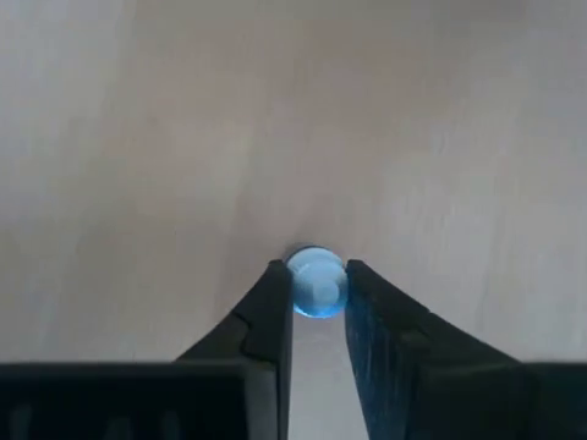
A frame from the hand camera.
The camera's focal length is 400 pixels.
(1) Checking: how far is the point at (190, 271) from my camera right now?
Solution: 128 mm
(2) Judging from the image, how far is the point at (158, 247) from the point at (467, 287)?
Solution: 108 mm
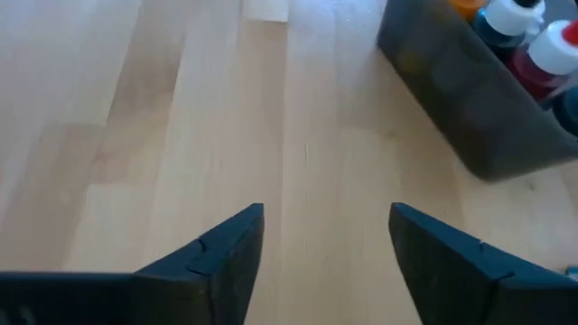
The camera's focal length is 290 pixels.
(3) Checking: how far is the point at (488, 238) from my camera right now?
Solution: 223 mm
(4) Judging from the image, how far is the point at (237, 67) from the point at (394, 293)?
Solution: 223 mm
